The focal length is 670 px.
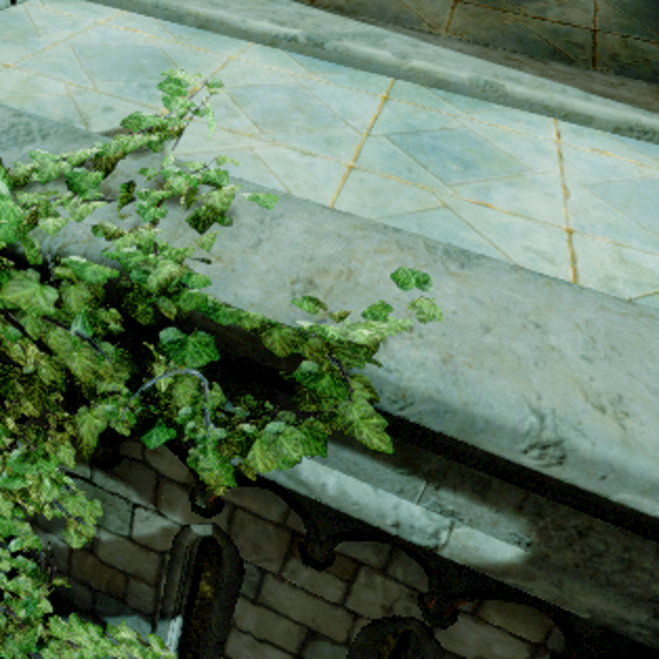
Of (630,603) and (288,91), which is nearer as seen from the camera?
(630,603)

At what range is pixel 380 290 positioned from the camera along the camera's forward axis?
2.37 m

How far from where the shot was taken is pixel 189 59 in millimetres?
3790

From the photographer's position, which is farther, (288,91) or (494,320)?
(288,91)

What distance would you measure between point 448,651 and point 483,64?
3287mm

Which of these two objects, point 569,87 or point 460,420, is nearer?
point 460,420

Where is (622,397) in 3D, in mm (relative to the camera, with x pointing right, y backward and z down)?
(826, -2259, 167)

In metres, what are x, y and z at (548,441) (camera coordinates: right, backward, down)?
(0.57, -2.10, 0.28)

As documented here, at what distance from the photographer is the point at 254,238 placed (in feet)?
7.94

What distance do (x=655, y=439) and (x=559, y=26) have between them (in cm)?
396

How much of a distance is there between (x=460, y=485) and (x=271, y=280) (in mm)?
928

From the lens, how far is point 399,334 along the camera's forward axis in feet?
7.28

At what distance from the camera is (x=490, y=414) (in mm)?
2098

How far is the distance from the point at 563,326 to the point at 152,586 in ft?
8.82

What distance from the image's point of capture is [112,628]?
13.0ft

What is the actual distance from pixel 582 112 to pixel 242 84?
2006 mm

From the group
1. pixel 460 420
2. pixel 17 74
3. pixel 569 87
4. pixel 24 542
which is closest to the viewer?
pixel 460 420

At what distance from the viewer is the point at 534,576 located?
8.60 feet

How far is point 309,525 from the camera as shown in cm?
311

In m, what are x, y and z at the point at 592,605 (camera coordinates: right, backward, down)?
(0.81, -2.62, 0.85)

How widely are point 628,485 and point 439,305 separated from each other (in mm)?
695

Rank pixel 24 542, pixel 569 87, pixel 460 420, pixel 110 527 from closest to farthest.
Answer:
1. pixel 460 420
2. pixel 110 527
3. pixel 24 542
4. pixel 569 87

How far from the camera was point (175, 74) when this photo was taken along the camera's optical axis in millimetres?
2864
